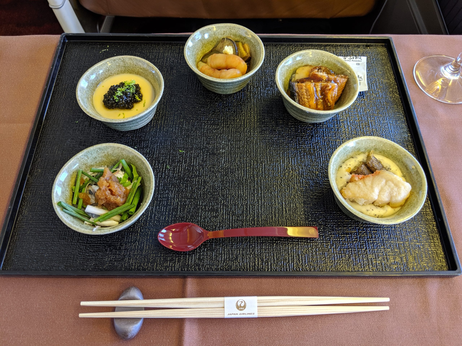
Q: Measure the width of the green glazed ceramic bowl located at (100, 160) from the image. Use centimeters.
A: 8.4 cm.
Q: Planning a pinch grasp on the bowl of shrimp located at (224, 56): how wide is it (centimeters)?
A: 7.7 cm.
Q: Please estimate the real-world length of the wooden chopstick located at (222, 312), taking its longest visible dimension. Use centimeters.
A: 22.4 cm.
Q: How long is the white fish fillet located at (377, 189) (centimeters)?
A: 5.2 cm.
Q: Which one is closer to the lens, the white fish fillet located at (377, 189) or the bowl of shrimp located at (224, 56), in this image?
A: The white fish fillet.
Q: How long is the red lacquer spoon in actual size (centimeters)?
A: 12.7 cm.
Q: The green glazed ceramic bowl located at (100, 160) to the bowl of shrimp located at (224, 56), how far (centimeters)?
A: 14.8 cm.
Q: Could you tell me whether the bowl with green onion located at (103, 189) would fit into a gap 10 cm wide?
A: Yep.
